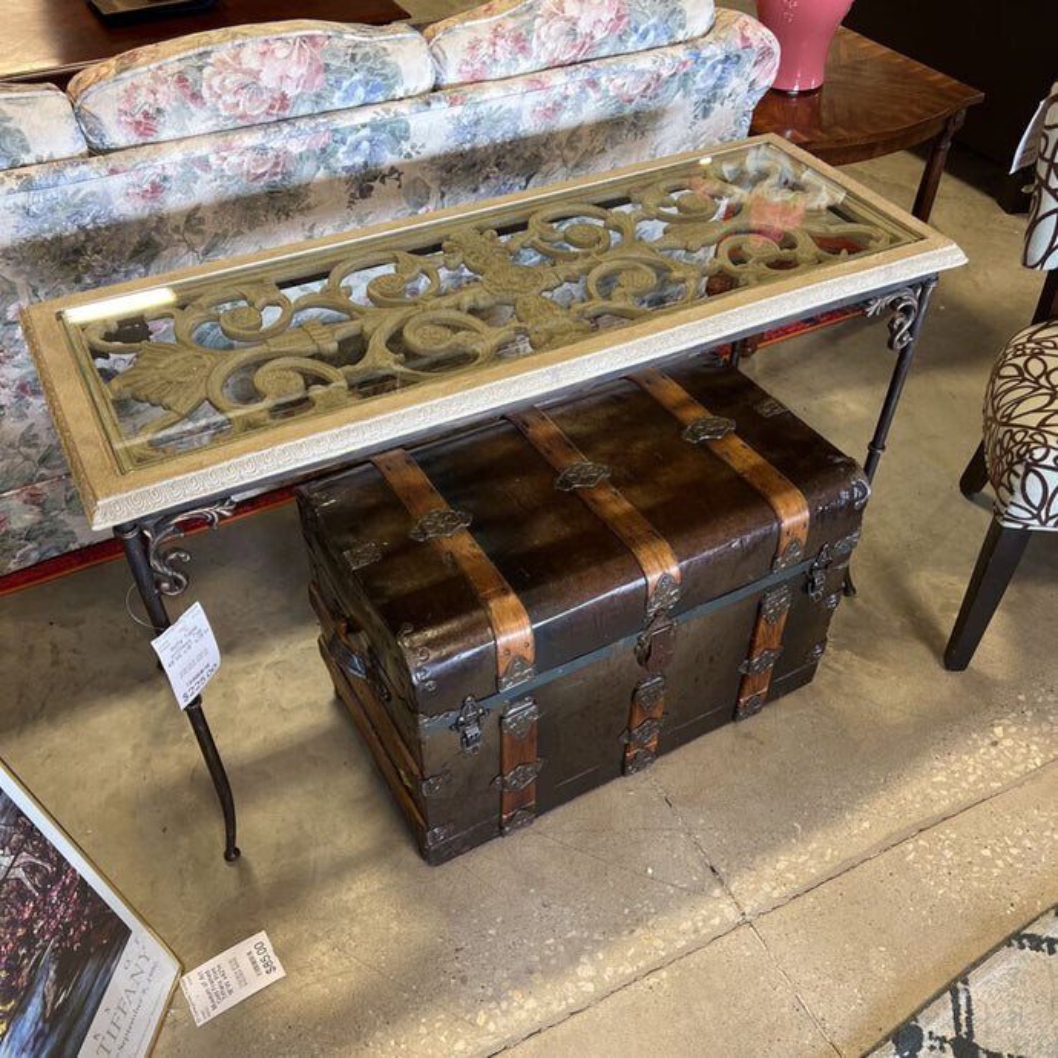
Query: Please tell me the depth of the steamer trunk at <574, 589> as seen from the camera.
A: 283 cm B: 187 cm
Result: B
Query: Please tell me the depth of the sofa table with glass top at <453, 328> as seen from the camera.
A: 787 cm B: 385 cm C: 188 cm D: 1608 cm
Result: C
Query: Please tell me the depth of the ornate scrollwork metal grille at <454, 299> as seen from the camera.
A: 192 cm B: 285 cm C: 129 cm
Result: A
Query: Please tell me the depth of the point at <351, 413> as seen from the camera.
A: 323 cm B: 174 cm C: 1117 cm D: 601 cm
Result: B
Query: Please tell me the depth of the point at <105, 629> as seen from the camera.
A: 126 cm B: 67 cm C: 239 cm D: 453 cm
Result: C
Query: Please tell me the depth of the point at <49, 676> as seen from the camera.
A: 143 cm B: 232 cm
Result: B
